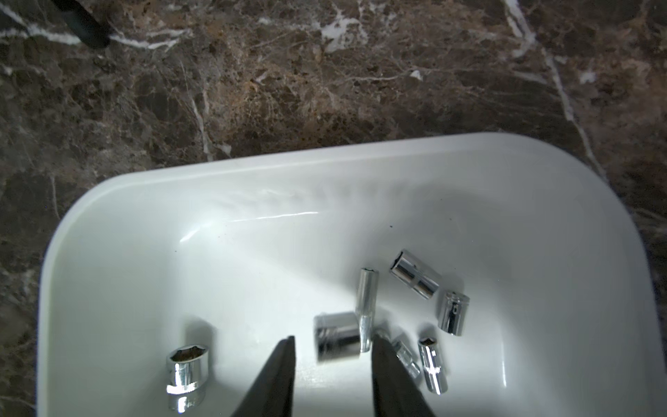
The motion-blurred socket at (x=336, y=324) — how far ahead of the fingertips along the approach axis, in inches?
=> 1.7 in
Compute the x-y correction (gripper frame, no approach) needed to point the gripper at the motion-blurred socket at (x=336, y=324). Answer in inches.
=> right 0.1 in; down 1.5 in
